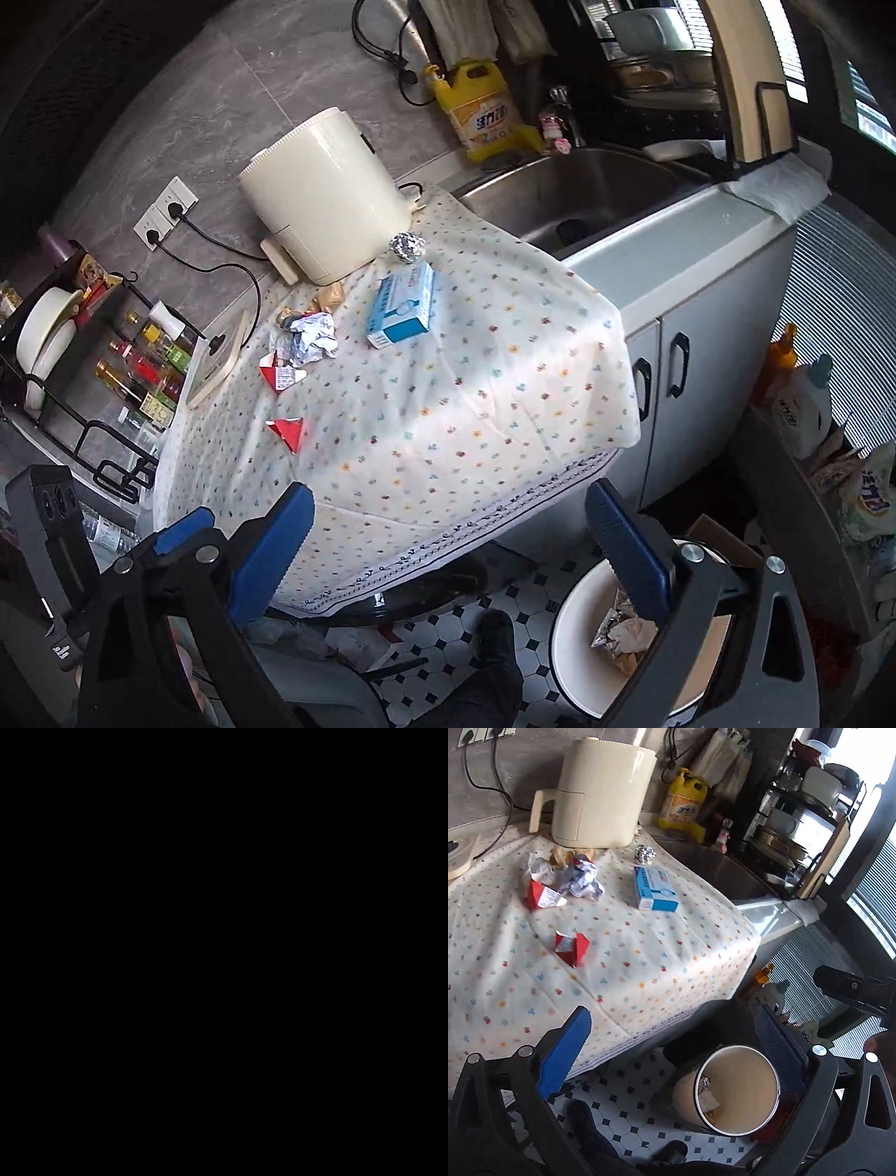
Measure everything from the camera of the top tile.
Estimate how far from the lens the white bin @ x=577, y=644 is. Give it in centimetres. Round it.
35 cm
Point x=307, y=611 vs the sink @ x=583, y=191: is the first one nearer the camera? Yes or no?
Yes
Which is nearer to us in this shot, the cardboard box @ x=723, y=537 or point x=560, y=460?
Point x=560, y=460
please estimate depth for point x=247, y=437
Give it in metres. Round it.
0.39 m
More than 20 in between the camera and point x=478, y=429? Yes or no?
No
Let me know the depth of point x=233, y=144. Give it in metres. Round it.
0.47 m
